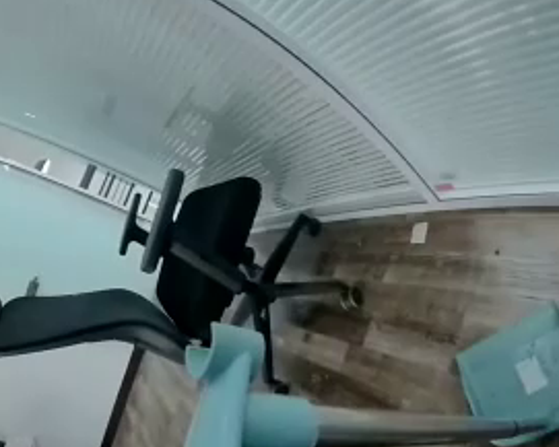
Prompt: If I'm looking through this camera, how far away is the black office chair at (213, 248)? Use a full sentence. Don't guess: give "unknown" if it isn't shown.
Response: The distance from the camera to the black office chair at (213, 248) comes out to 75.1 cm.

